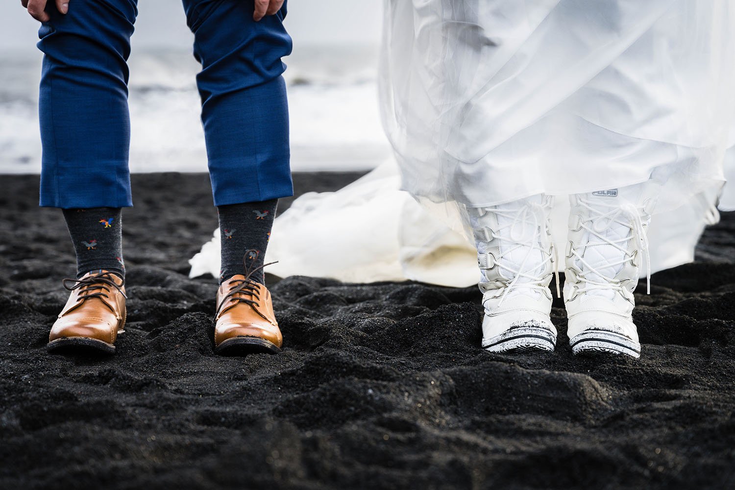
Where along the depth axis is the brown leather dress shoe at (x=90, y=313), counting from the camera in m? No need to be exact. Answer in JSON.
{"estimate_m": 1.4}

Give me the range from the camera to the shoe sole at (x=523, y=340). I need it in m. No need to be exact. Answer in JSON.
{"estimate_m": 1.3}

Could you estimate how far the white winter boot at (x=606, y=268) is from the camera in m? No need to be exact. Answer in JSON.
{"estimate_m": 1.4}

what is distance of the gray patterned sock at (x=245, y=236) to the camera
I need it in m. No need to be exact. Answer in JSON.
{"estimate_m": 1.4}

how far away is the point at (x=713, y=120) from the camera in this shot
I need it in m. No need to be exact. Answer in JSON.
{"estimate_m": 1.4}

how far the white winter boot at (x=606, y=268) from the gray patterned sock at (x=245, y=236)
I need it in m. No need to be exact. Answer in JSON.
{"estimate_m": 0.6}

